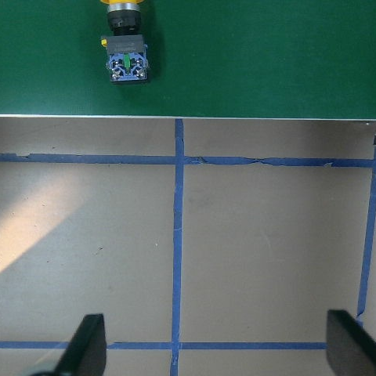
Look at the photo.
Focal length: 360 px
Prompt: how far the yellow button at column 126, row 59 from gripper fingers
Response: Roughly 0.237 m

